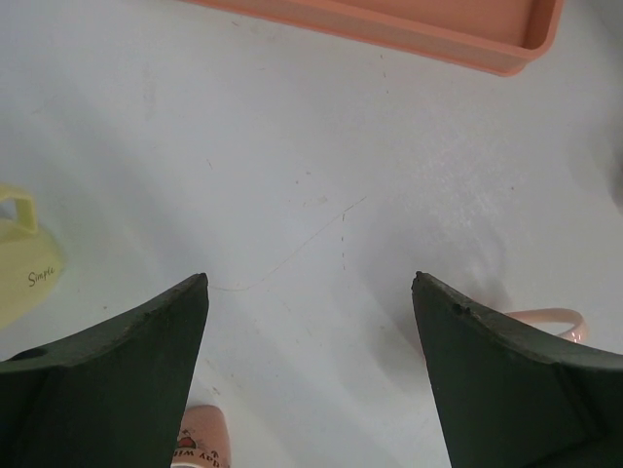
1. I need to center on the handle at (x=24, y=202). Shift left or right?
Left
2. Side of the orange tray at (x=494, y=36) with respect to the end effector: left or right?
Right
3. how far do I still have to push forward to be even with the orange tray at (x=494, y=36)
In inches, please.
About 9.9 inches
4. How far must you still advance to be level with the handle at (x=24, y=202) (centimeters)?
About 11.0 centimeters
